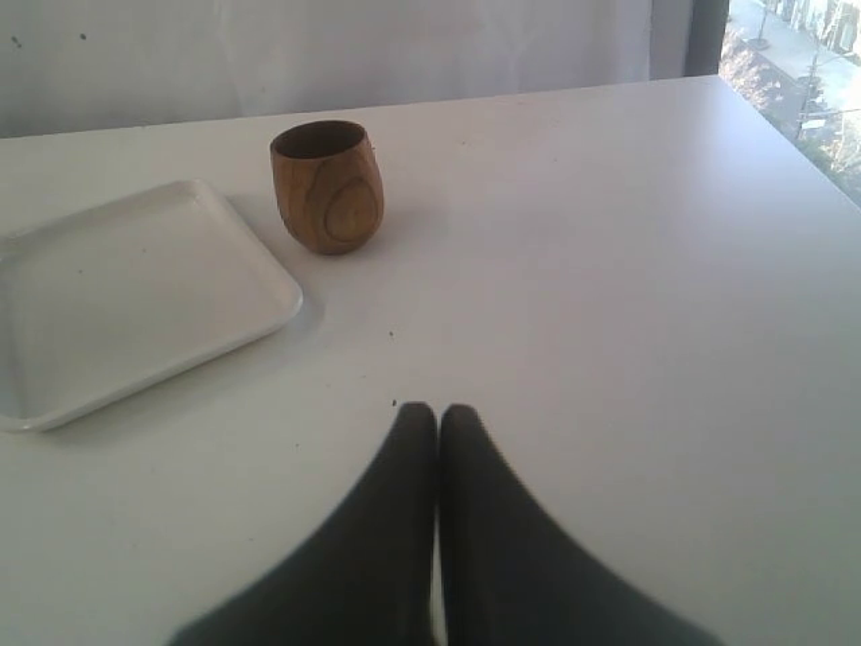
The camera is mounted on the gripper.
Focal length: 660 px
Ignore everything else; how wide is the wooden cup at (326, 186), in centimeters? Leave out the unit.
7.8

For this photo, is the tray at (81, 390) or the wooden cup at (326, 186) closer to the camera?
tray

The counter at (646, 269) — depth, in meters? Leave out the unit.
0.442

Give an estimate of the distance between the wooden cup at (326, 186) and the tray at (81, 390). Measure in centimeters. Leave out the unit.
20.1

